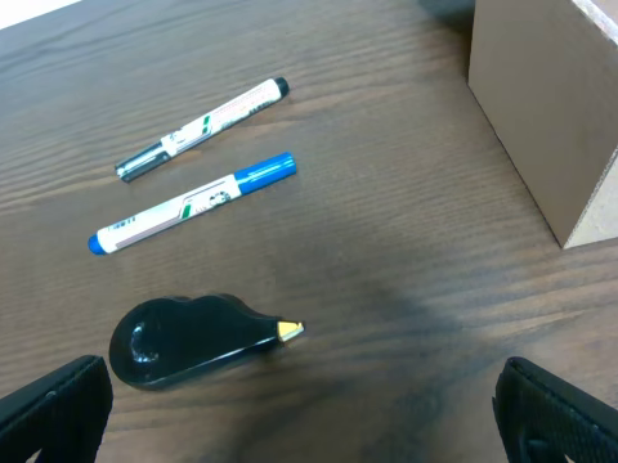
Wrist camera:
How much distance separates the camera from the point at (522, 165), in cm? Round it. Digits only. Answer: 23
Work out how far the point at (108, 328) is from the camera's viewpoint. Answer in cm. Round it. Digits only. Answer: 23
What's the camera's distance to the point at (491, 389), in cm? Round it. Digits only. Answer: 18
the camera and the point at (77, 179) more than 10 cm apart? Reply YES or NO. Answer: YES
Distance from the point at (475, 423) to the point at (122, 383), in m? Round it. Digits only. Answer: 0.17
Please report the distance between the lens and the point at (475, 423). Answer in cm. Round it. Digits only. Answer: 17
